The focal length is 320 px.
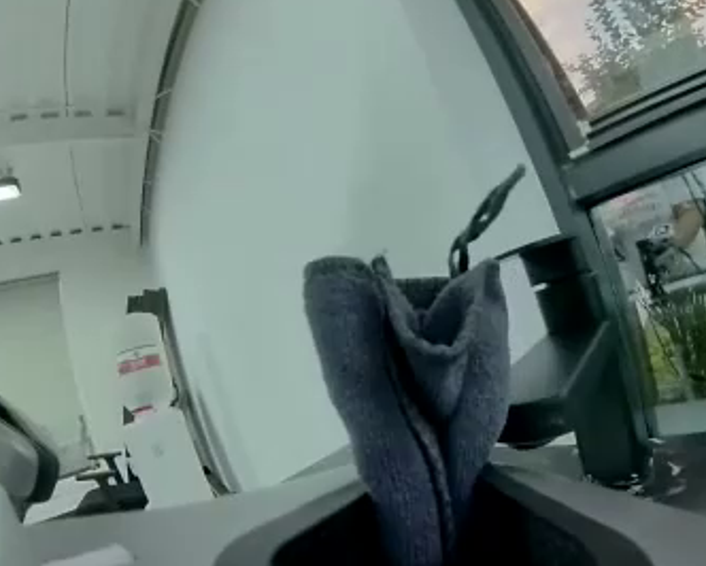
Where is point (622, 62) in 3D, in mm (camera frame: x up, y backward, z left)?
(417, -384, -446)

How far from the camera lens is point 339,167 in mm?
510

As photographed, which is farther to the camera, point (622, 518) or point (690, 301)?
point (690, 301)

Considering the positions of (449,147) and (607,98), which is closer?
(449,147)

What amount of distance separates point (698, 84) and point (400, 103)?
453 mm

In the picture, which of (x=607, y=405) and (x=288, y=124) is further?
(x=288, y=124)

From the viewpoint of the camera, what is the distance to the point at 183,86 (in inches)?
61.28

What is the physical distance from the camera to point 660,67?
330mm

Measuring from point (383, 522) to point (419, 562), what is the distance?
1.9 centimetres

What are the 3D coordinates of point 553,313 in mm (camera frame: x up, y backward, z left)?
(-18, -174, -124)

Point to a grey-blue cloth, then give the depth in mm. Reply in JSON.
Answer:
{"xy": [405, 405], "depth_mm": 83}

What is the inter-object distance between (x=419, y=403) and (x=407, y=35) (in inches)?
18.05

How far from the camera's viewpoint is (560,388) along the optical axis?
0.09m

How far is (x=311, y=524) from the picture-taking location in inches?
2.62

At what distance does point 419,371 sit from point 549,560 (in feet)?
0.20

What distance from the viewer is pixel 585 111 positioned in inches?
16.80

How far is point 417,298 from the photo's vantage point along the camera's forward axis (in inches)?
3.95

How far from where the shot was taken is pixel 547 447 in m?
0.24
